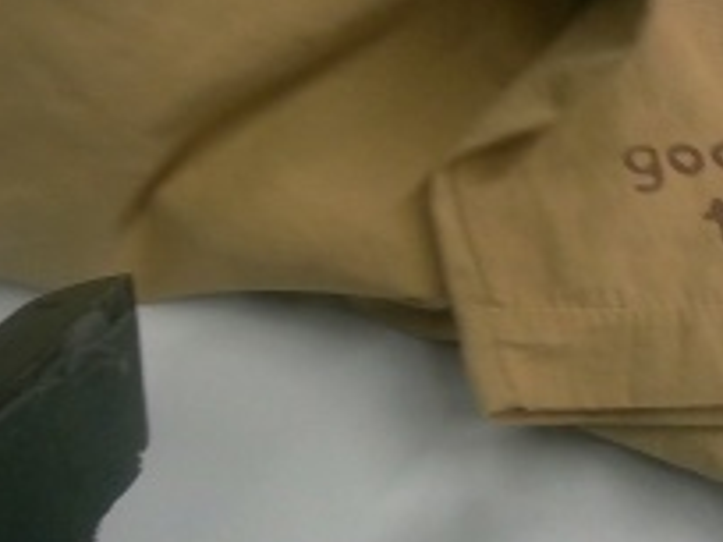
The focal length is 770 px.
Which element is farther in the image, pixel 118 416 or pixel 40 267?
pixel 40 267

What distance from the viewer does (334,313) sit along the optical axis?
0.198 meters

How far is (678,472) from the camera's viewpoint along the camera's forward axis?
0.576ft

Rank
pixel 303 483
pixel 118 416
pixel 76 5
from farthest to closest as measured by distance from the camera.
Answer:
pixel 303 483 > pixel 76 5 > pixel 118 416

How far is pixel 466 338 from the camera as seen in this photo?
0.526 feet

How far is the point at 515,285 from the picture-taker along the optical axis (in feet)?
0.534

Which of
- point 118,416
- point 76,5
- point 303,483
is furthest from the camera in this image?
point 303,483

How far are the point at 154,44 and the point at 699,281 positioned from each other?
121 millimetres

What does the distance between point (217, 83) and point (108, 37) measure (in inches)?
0.88

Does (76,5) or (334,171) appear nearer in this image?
(76,5)

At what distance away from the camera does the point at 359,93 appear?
0.593 ft

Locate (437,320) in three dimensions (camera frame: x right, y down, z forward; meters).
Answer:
(0.019, 0.012, 0.187)

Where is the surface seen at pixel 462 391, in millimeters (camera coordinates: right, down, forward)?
(25, 29, 187)

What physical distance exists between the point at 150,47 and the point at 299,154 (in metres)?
0.041

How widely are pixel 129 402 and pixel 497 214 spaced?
100 millimetres

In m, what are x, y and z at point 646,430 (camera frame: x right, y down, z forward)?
(0.062, 0.034, 0.162)

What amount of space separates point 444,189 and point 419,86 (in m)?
0.028

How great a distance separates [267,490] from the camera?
171mm

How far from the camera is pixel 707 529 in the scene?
16.8 centimetres

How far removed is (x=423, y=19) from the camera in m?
0.177

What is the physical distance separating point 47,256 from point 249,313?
4.9 cm

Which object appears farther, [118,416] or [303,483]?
[303,483]

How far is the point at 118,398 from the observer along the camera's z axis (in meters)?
0.087
